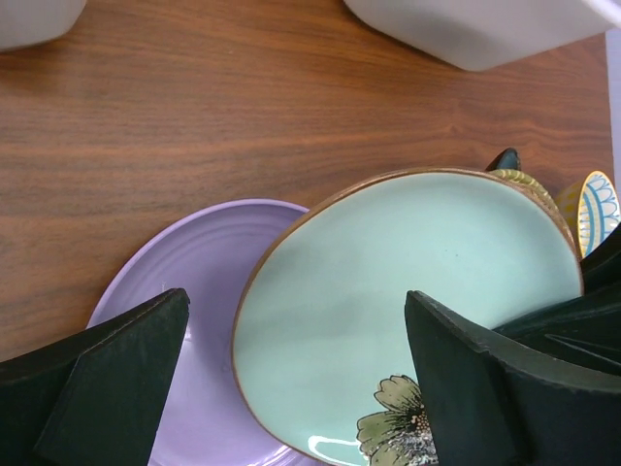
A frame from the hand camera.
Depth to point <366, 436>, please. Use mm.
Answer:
233 millimetres
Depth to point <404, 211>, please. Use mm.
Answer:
173 millimetres
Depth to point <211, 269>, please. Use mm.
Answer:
231 millimetres
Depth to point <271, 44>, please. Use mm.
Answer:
262 millimetres
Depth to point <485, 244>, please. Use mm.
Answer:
191 millimetres
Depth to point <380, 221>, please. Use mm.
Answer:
174 millimetres
